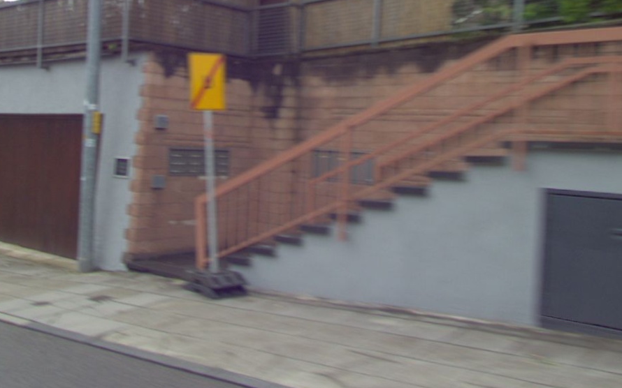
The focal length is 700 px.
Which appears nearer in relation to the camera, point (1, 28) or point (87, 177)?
point (87, 177)

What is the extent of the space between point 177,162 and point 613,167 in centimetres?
570

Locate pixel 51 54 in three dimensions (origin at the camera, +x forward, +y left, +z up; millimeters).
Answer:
(10345, 4036, 2101)

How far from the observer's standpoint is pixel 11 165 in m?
11.7

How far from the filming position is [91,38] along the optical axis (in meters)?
9.16

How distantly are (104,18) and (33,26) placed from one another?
2025mm

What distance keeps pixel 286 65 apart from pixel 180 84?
177 cm

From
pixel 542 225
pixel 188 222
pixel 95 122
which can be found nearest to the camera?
pixel 542 225

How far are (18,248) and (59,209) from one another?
4.18 feet

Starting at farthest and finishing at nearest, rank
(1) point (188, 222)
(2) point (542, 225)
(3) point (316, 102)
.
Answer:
1. (3) point (316, 102)
2. (1) point (188, 222)
3. (2) point (542, 225)

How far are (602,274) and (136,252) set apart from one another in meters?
5.63

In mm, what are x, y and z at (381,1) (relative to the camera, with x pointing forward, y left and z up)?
(10205, -996, 2715)

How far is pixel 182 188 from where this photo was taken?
982 centimetres

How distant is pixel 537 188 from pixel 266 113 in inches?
210

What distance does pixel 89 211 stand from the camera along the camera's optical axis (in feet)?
33.9

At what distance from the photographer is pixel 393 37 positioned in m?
10.1

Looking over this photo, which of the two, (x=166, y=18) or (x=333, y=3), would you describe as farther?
(x=333, y=3)

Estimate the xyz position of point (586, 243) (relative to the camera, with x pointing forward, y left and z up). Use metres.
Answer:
(6.02, -2.19, -0.38)

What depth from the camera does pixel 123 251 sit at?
9290 mm

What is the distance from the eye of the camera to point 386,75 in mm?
9954

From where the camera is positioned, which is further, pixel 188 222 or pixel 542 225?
pixel 188 222

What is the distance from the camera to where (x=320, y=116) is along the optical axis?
34.8 feet

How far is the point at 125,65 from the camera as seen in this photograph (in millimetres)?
9526
